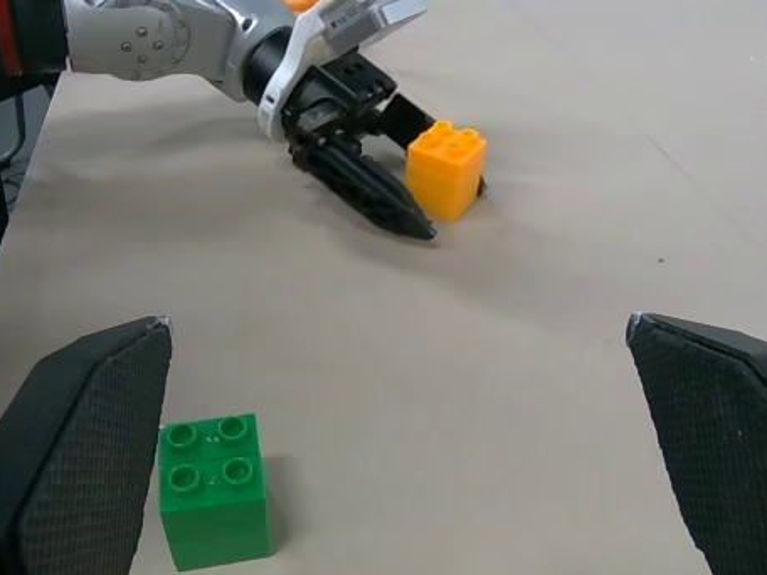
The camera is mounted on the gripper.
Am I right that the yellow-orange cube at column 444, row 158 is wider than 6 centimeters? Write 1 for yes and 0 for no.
0

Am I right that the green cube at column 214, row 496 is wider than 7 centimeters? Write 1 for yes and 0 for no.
0

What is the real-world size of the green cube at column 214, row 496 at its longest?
That's around 4.5 centimeters.

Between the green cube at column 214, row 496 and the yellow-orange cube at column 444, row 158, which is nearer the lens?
the green cube

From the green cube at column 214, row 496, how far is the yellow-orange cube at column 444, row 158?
About 21.1 centimeters, straight-line.

